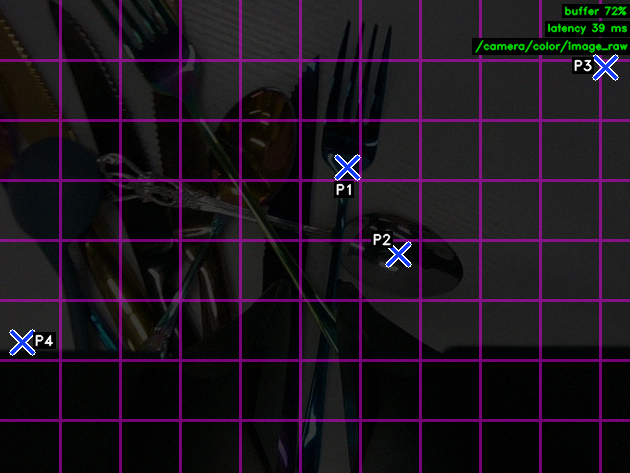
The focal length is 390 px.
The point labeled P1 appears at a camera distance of 16.6 centimeters.
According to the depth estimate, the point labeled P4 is 18.3 centimeters from the camera.
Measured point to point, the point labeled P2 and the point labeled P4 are 18.1 centimeters apart.
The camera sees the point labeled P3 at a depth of 16.1 centimeters.
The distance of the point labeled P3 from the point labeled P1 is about 11.6 centimeters.
